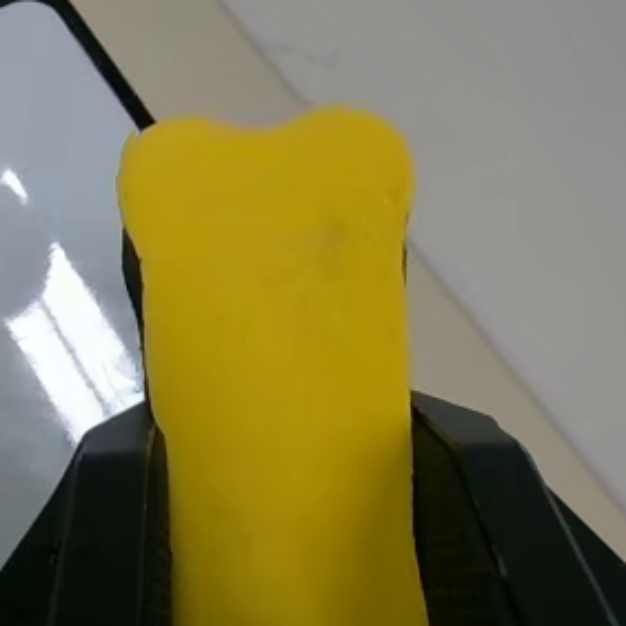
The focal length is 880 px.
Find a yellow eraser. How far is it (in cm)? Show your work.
Location: (267, 231)
Edges: (166, 437), (410, 427)
Size in pixels = sqrt((410 - 166)^2 + (437 - 427)^2) = 244 px
True size: about 2.5 cm
Depth = focal length * true size / size in pixels = 880 * 2.5 / 244 = 9.0 cm
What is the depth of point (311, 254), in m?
0.093
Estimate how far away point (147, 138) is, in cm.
9.7
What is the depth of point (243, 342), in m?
0.090
